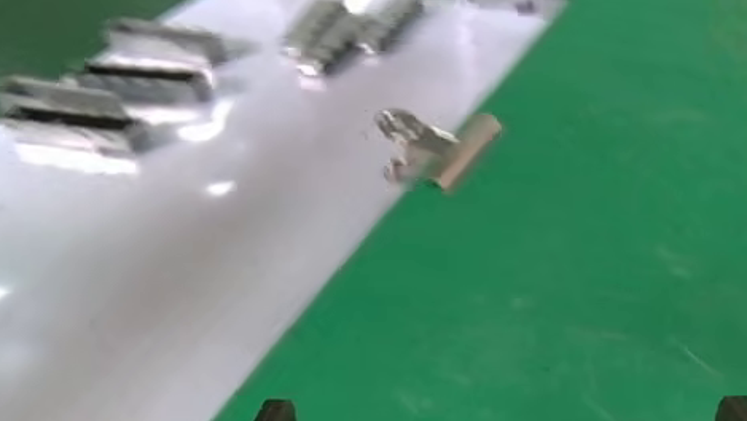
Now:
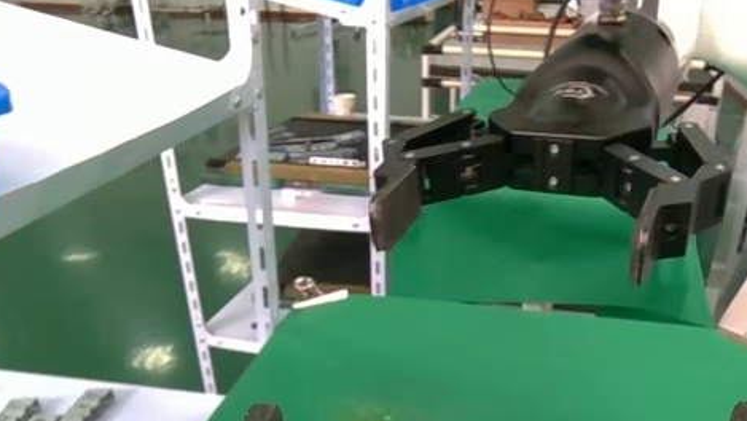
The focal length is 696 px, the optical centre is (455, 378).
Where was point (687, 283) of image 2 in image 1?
out of view
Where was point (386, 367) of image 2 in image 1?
out of view
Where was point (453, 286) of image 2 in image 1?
out of view
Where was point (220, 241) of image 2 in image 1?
out of view
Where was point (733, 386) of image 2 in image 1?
out of view
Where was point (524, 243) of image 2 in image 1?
out of view
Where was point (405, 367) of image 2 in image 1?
out of view
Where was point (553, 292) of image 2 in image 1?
out of view
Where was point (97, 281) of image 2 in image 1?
out of view
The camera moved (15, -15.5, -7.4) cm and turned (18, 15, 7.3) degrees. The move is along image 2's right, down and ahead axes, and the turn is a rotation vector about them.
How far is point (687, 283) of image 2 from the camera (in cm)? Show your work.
Same point in image 1: out of view, so can't triangulate
Depth by eye: about 126.8 cm
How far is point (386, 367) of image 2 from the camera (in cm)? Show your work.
Same point in image 1: out of view, so can't triangulate
Depth by eye: about 74.8 cm
